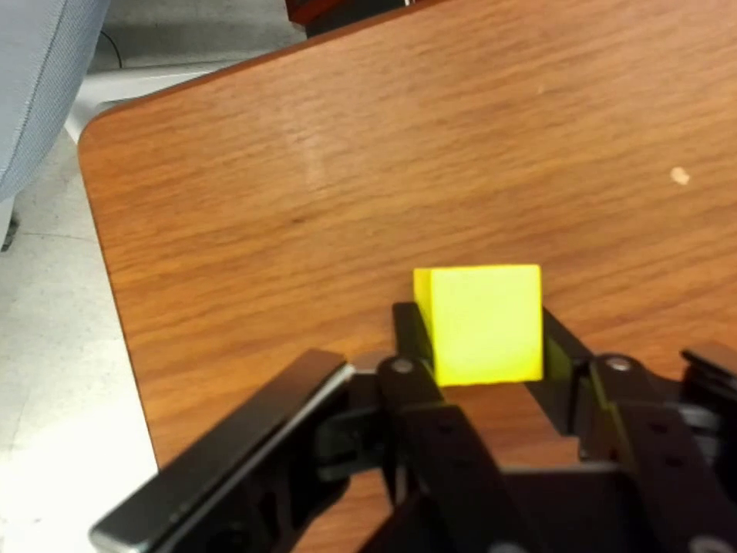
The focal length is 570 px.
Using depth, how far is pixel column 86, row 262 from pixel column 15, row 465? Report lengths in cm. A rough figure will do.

41

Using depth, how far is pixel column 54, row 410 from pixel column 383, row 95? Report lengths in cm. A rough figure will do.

110

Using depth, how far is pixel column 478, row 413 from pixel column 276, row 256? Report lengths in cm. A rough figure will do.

9

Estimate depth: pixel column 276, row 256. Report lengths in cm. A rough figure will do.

20

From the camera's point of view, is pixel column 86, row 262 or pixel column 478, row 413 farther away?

pixel column 86, row 262

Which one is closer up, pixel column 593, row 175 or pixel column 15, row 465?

pixel column 593, row 175

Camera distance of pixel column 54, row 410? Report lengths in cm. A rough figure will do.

107

